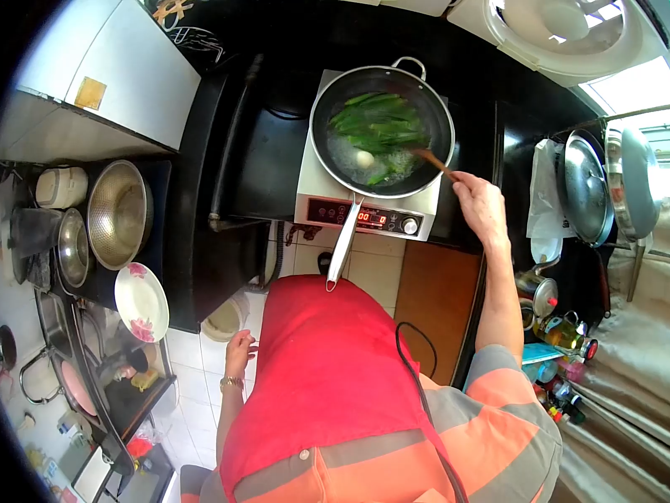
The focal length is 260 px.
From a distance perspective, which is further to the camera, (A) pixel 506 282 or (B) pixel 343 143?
(B) pixel 343 143

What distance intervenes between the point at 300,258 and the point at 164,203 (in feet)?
3.09

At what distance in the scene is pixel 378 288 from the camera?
4.683ft

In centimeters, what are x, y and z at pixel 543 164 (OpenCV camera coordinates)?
(56.1, -25.1, 50.6)

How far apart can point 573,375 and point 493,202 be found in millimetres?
688

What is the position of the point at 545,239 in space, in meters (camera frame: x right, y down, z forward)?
(0.629, -0.042, 0.589)

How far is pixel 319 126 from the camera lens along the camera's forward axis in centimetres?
55.3

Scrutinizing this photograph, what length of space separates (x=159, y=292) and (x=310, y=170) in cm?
46.9

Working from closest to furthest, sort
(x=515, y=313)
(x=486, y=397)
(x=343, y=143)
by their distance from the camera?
(x=486, y=397)
(x=515, y=313)
(x=343, y=143)

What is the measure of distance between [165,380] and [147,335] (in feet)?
4.36

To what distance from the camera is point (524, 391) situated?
0.20 m

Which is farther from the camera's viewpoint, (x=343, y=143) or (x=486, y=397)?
(x=343, y=143)

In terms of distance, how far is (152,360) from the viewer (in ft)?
4.26

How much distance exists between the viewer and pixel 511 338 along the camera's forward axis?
331mm

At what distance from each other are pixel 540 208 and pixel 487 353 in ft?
1.78

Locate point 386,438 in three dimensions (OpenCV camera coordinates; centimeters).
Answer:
(4.0, 16.6, 18.1)

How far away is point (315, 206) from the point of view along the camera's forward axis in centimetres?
62.2

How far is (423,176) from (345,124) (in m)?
0.23

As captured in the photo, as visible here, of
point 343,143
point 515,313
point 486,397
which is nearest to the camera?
point 486,397

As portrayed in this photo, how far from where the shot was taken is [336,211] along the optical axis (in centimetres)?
62.3

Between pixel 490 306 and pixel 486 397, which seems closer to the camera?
pixel 486 397

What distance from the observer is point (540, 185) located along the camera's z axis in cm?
54.4

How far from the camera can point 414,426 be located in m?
0.19
